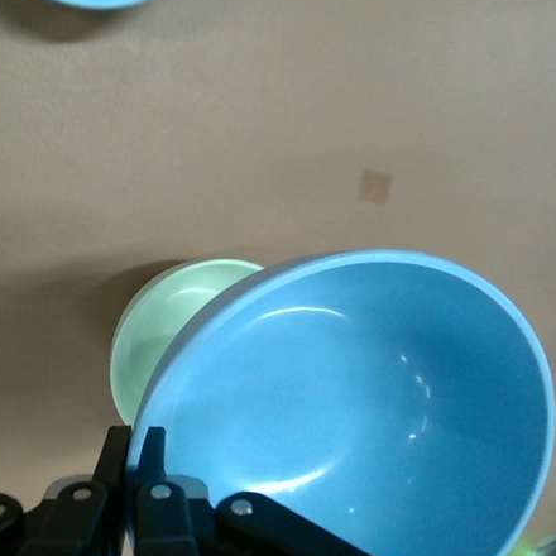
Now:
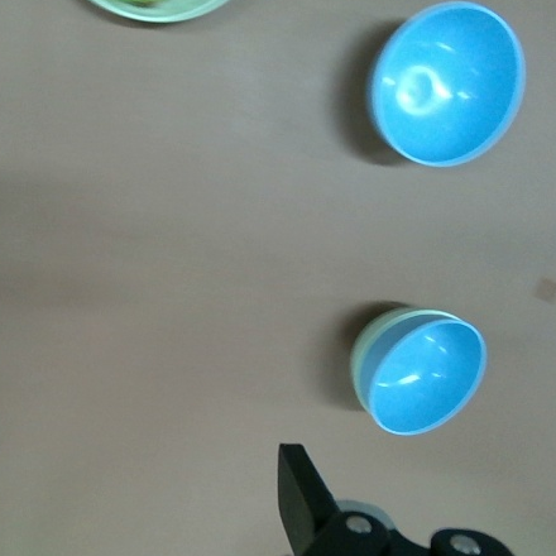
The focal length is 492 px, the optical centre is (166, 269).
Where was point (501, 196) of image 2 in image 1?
[266, 63]
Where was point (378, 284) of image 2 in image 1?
[126, 242]
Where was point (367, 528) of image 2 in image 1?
on the gripper
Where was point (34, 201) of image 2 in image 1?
out of view
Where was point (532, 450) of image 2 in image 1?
hidden
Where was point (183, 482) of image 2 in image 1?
out of view
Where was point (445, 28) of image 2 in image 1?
out of view
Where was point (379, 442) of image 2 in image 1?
hidden
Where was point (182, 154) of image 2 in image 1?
out of view
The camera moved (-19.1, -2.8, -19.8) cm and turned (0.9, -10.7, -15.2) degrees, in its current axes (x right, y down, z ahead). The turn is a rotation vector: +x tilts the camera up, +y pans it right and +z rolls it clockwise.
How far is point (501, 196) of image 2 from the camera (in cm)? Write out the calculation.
In image 1: (266, 63)
Lens distortion: small
With the camera's turn undone = (266, 63) rotated by (-0.9, 10.7, 15.2) degrees = (419, 106)
Disparity in y = 106 − 196 = -90 px
Pixels from centre = 106 − 269 = -163 px
Depth = (focal length × move down − pixels from centre × move ahead) / disparity = (492 × (-2.8) − (-163) × (-19.8)) / (-90) = (-1377.6 − 3227.4) / (-90) = -4605 / (-90) = 51.2 cm
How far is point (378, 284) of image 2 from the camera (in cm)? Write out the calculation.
In image 1: (126, 242)
Lens distortion: small
With the camera's turn undone = (126, 242) rotated by (-0.9, 10.7, 15.2) degrees = (225, 252)
Disparity in x = 225 − 378 = -153 px
Pixels from centre = 225 − 166 = 59 px
Depth = (focal length × move right − pixels from centre × move ahead) / disparity = (492 × (-19.1) − 59 × (-19.8)) / (-153) = (-9397.2 − (-1168.2)) / (-153) = -8229 / (-153) = 53.8 cm
